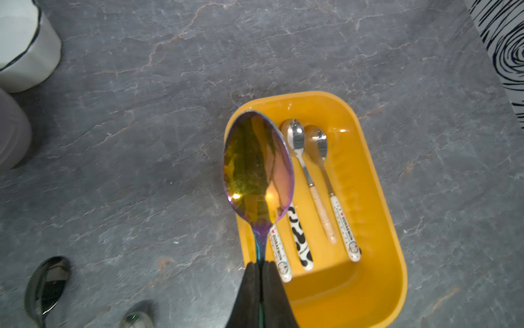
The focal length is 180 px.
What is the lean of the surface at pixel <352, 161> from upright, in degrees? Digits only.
3
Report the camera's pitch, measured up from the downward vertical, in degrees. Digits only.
16
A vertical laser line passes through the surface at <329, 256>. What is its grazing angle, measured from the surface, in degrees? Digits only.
88
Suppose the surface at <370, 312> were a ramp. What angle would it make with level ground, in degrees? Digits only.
75
